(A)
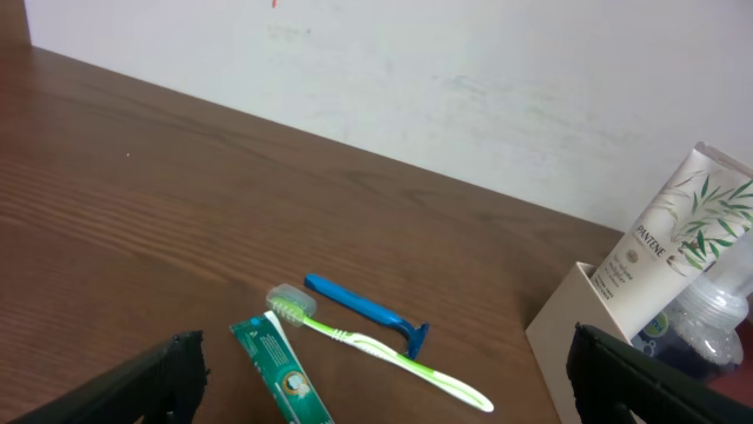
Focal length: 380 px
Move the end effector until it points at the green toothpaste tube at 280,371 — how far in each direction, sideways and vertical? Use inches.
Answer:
2.5 inches to the left, 5.0 inches down
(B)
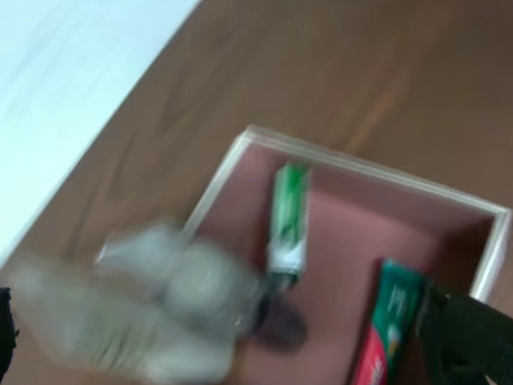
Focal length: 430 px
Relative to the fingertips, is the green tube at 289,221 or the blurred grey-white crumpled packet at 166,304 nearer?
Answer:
The blurred grey-white crumpled packet
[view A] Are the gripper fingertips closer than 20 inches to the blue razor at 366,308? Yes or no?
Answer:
Yes
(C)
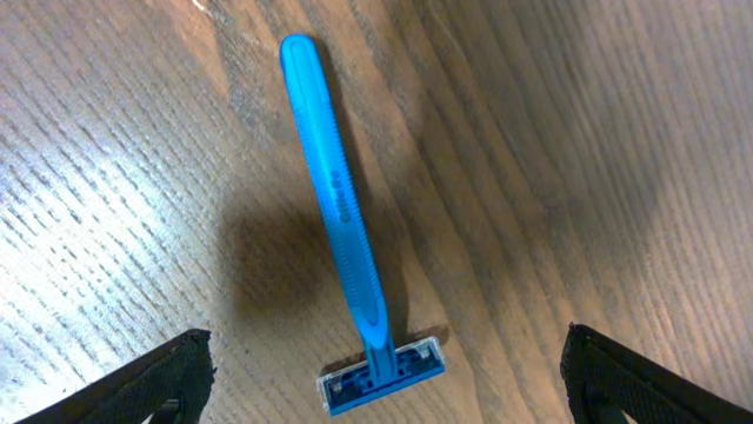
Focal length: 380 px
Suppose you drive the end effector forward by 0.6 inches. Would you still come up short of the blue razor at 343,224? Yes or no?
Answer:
Yes
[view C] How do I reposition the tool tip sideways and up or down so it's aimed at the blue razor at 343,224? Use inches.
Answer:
0.4 inches to the left, 0.8 inches up
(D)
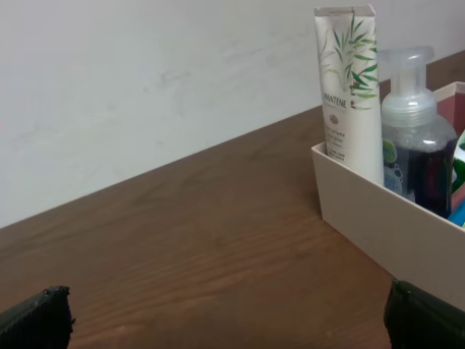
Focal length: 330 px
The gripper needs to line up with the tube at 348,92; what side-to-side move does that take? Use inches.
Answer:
3.9 inches to the right
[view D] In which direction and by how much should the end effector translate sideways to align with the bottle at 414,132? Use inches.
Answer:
6.3 inches to the right
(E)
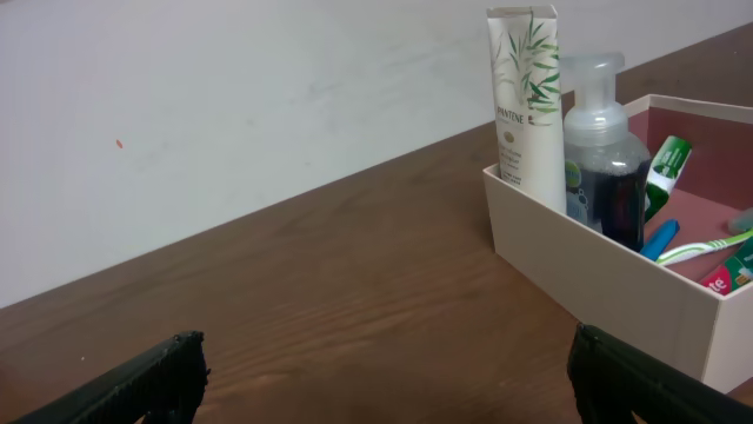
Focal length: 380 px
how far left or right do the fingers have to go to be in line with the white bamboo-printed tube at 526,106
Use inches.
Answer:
3.9 inches to the right
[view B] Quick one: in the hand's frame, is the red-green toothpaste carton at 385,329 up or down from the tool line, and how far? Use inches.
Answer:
6.8 inches down
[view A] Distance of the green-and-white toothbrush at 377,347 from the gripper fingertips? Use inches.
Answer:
About 8.2 inches
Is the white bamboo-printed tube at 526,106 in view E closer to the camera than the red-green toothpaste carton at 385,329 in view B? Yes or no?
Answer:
Yes
